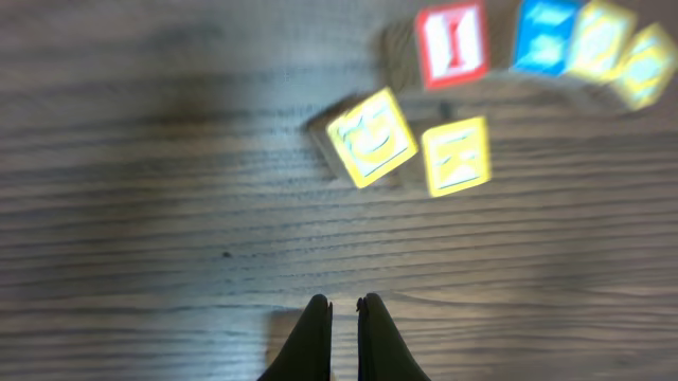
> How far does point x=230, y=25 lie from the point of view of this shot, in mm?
I'd estimate 140 mm.
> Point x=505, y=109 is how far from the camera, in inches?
Maybe 7.3 in.
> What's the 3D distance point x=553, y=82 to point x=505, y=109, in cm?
Straight line: 3.5 cm.
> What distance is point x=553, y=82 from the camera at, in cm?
That's 19.1 cm.
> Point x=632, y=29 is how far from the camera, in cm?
Depth: 19.8 cm.
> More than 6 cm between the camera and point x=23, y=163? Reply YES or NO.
YES
